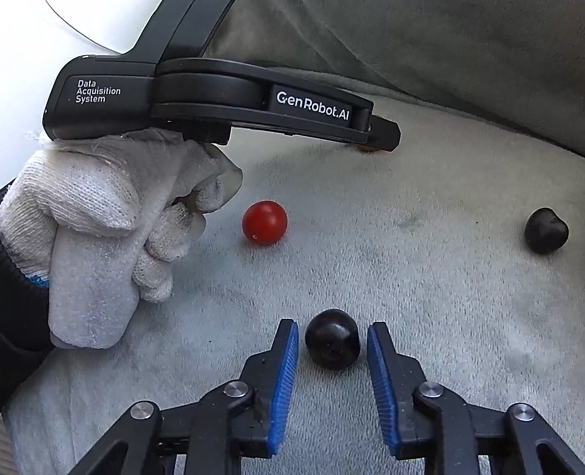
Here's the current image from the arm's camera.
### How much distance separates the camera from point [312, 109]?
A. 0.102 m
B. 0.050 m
A. 0.102 m

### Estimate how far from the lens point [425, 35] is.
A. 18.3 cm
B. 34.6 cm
A. 18.3 cm

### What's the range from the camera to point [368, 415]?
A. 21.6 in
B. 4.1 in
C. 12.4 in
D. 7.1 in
B. 4.1 in

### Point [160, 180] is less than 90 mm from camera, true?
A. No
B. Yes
A. No

